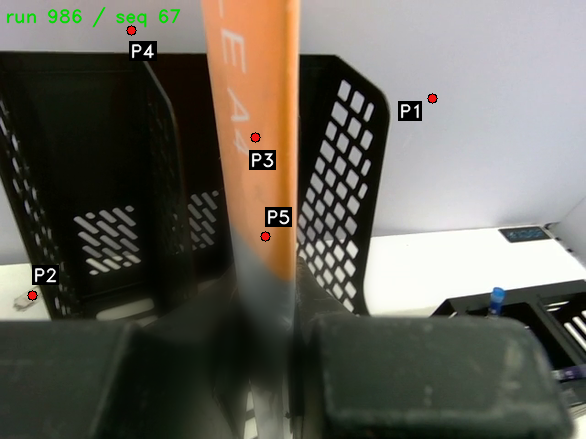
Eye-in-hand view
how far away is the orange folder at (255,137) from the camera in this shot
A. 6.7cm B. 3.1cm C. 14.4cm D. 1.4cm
A
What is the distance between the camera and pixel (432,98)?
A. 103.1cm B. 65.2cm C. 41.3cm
C
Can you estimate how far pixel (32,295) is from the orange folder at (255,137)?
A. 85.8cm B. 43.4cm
B
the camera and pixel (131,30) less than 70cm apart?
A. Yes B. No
A
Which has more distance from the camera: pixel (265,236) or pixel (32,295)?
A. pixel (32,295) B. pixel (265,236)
A
